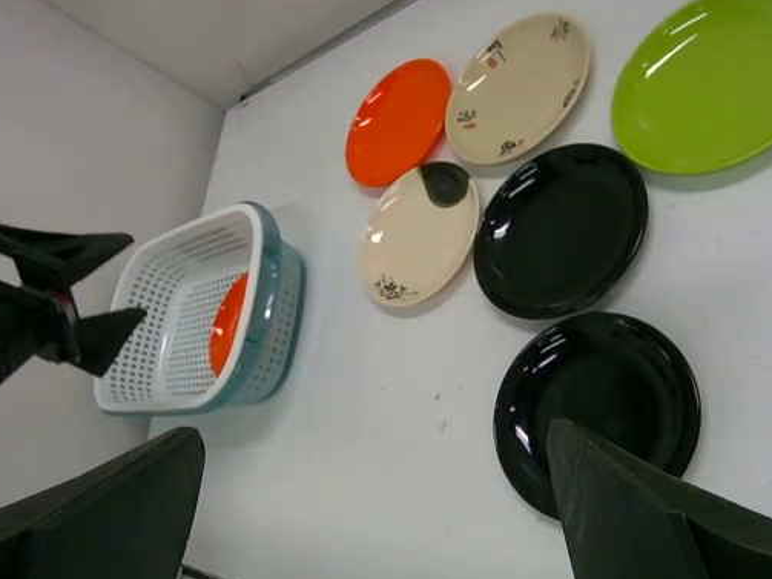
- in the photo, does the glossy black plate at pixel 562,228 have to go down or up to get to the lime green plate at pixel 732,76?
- Up.
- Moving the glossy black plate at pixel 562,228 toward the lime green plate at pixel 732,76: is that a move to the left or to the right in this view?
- Right.
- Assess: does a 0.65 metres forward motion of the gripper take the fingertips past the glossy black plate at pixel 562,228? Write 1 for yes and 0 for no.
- 1
